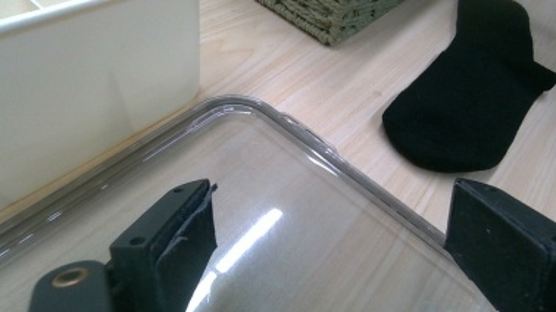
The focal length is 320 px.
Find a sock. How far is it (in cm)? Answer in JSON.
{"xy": [452, 119], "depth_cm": 21.5}
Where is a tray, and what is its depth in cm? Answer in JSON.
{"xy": [331, 277], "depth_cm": 14.8}
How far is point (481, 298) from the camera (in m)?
0.153
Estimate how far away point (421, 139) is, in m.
0.200
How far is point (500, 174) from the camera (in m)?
0.205
